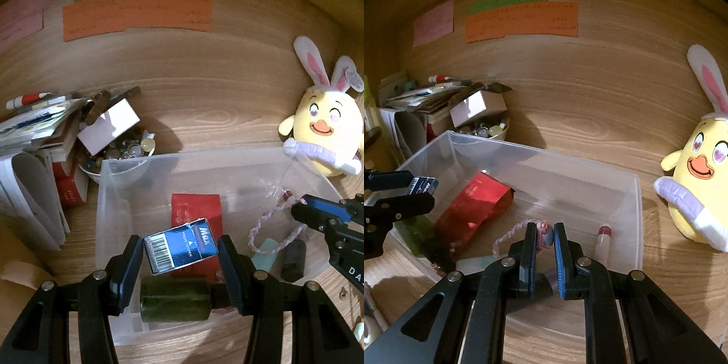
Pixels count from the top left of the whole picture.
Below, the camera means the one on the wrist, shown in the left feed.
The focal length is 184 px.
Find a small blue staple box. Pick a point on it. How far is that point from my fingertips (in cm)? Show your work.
Where the fingertips would meet: pixel (180, 241), depth ≈ 13.1 cm
Small blue staple box: pixel (181, 254), depth ≈ 11.6 cm
Forward = object depth − fingertip depth = 11.6 − 13.1 = -1.5 cm
Right of the fingertips ≈ 0.1 cm
Down from the fingertips ≈ 0.5 cm
Distance = √(forward² + right² + down²) = √((-1.5)² + 0.1² + 0.5²) = 1.6 cm
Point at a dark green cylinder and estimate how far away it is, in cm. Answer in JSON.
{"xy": [175, 299], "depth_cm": 11.8}
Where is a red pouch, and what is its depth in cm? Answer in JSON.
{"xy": [195, 206], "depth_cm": 19.8}
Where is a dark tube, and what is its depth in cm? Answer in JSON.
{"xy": [293, 258], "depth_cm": 15.5}
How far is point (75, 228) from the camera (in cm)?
20.5
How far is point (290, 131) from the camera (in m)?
0.32
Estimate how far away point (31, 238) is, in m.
0.14
